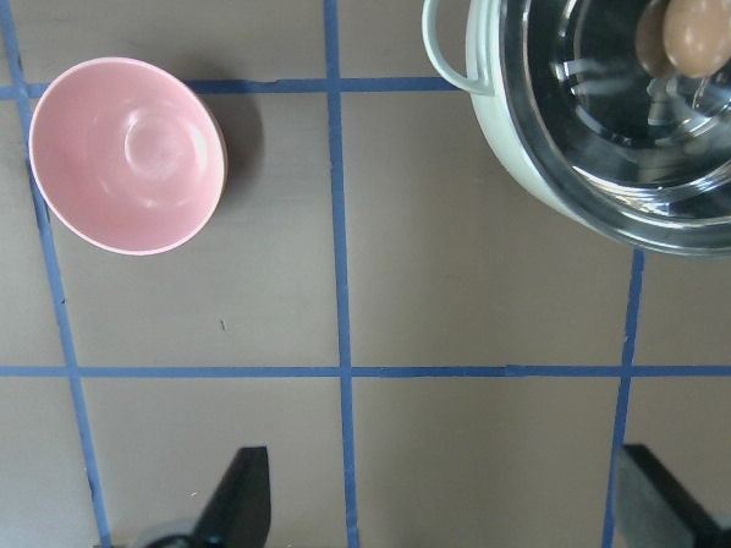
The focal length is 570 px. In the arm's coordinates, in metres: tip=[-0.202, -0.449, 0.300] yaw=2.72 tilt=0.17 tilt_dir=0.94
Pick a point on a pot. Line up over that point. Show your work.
Pot: pixel (697, 193)
Where the gripper would land: (422, 228)
Gap right in the picture ≈ 0.170 m
Gap up in the picture ≈ 0.040 m
Picture right, in the arm's axes = (cos(yaw), sin(yaw)) = (cos(2.72), sin(2.72)) = (-0.912, 0.409)
Picture up, in the arm's axes = (-sin(yaw), cos(yaw)) = (-0.409, -0.912)
Move = gap right * picture right + gap up * picture up = 0.170 * (-0.912, 0.409) + 0.040 * (-0.409, -0.912) = (-0.171, 0.033) m
Target = tip + move = (-0.202, -0.449) + (-0.171, 0.033) = (-0.373, -0.416) m
Distance to move = sqrt((-0.171)^2 + 0.033^2) = 0.174 m
Lined up to begin with (within 0.02 m)? 0.174 >= 0.02, so no
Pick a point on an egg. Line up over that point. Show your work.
Egg: pixel (702, 22)
Where the gripper would land: (422, 228)
Gap right in the picture ≈ 0.162 m
Gap up in the picture ≈ 0.140 m
Picture right, in the arm's axes = (cos(yaw), sin(yaw)) = (cos(2.72), sin(2.72)) = (-0.912, 0.409)
Picture up, in the arm's axes = (-sin(yaw), cos(yaw)) = (-0.409, -0.912)
Move = gap right * picture right + gap up * picture up = 0.162 * (-0.912, 0.409) + 0.140 * (-0.409, -0.912) = (-0.205, -0.061) m
Target = tip + move = (-0.202, -0.449) + (-0.205, -0.061) = (-0.407, -0.510) m
Distance to move = sqrt((-0.205)^2 + (-0.061)^2) = 0.214 m
Lined up to begin with (within 0.02 m)? 0.214 >= 0.02, so no
